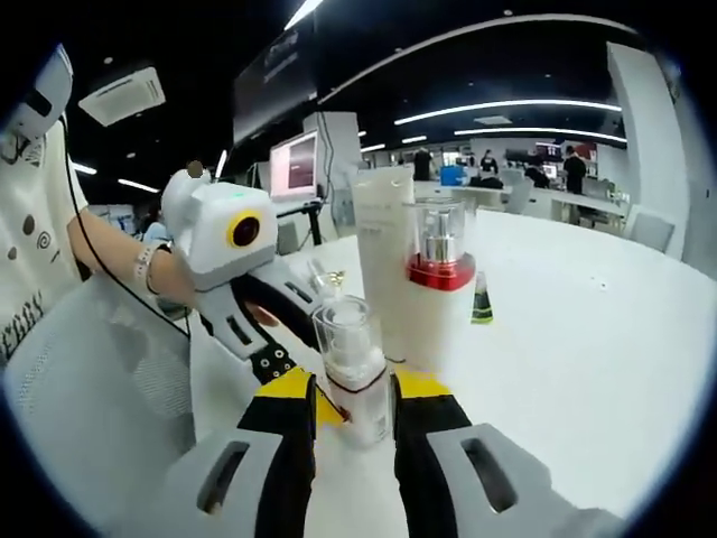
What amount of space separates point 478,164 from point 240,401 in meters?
5.64

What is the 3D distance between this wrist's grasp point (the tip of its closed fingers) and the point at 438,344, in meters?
0.04

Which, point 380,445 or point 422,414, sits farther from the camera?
point 380,445

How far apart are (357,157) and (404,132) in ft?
4.64

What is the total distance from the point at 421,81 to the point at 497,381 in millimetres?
4421

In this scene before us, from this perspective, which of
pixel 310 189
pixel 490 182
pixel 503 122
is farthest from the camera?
pixel 503 122

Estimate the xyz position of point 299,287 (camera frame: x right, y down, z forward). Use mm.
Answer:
(-46, 15, 193)

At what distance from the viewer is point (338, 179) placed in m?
4.32

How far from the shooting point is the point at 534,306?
269 millimetres

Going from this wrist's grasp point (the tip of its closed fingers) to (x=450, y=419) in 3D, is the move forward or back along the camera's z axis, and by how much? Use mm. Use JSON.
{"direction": "back", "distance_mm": 63}

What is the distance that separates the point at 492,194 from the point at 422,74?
2.34 m

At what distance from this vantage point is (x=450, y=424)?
0.06m

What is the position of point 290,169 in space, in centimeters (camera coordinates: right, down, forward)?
(-23.6, -36.8, 79.8)

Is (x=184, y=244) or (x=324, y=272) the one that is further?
(x=324, y=272)

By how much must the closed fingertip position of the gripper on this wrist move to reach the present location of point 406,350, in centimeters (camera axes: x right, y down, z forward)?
(2.7, 0.5, 4.0)

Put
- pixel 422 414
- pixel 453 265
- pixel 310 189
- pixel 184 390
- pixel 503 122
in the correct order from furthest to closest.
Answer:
pixel 503 122 → pixel 310 189 → pixel 184 390 → pixel 453 265 → pixel 422 414

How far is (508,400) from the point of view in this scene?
0.506ft

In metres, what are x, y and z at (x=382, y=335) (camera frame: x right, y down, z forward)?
(0.023, 0.055, 0.191)

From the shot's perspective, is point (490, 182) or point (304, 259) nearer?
point (304, 259)

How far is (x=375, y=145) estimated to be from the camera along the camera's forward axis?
4937 millimetres

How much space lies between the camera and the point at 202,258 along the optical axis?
0.428 ft

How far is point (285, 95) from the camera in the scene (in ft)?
1.86

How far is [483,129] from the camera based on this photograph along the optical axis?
4.05 meters

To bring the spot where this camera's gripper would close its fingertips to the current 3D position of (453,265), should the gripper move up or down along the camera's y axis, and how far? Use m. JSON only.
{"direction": "up", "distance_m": 0.058}

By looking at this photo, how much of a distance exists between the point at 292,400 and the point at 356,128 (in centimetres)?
517.9

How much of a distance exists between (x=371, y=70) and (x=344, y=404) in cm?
407.9

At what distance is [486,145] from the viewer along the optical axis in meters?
4.14
